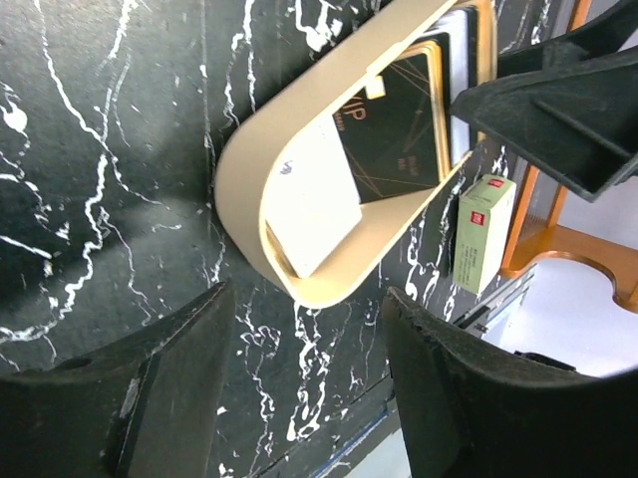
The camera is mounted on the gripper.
Q: Depth estimate for the point at (491,332), please.
A) 414 millimetres
B) 677 millimetres
A: B
Q: Can you see whether the point at (69,206) or the point at (164,220) is farther from the camera?
A) the point at (69,206)
B) the point at (164,220)
A: B
Q: Tell me the distance from the viewpoint to the point at (213,66).
A) 161 millimetres
B) 78 millimetres
A: A
